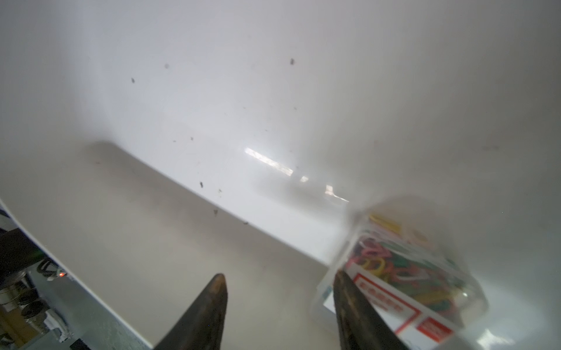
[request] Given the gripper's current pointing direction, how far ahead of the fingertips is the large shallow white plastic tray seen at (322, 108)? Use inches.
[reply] 1.4 inches
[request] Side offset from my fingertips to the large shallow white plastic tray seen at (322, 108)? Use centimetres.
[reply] 2.0 centimetres to the right
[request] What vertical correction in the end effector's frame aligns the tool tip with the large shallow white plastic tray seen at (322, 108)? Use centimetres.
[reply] 7.2 centimetres up
